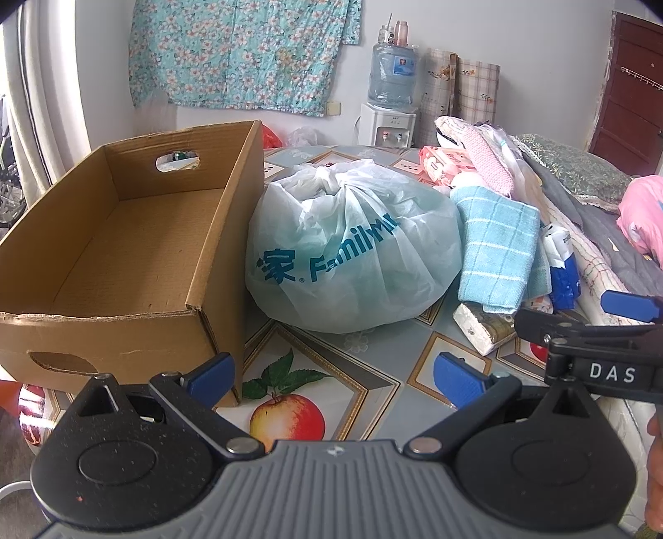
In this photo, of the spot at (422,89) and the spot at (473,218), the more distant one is the spot at (422,89).
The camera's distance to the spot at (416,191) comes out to 26.8 cm.
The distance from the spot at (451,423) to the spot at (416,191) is 23.7 cm.
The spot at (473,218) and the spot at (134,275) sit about 36.0 cm from each other.
